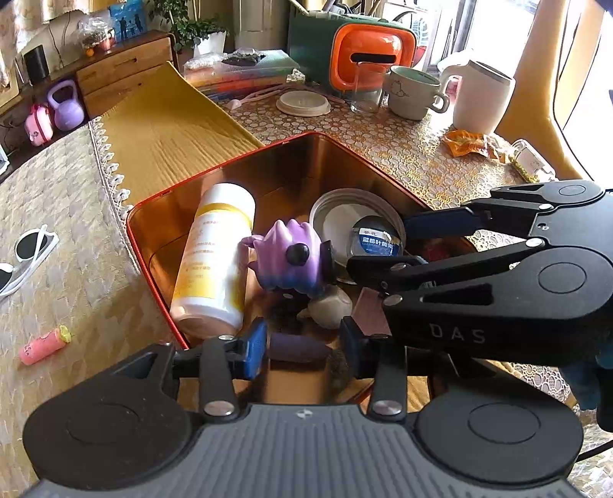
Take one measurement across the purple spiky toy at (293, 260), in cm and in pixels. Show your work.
Real size: about 4.8 cm
Endpoints: (257, 280), (329, 241)
Size in pixels = sqrt((329 - 257)^2 + (280 - 241)^2) = 82 px
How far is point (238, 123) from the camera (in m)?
0.345
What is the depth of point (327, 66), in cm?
38.1
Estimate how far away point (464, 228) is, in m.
0.161
